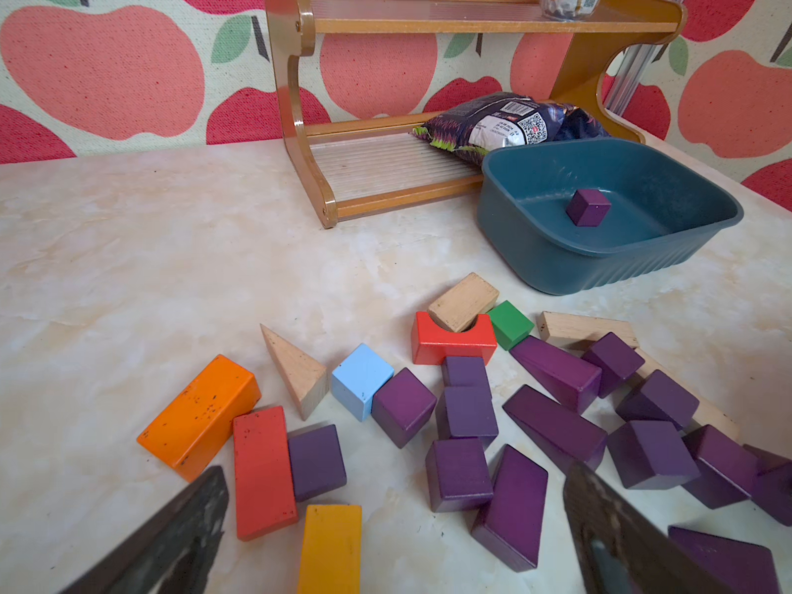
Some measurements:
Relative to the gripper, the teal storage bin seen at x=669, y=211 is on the right.
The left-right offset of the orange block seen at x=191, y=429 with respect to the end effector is 11.0 centimeters to the left.
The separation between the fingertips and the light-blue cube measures 12.0 centimeters.
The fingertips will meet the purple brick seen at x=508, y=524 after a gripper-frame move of 6.1 centimeters to the right, 9.3 centimeters down and 4.1 centimeters forward.
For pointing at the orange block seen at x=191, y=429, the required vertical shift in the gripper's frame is down.
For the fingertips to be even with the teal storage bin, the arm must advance 30.2 centimeters.
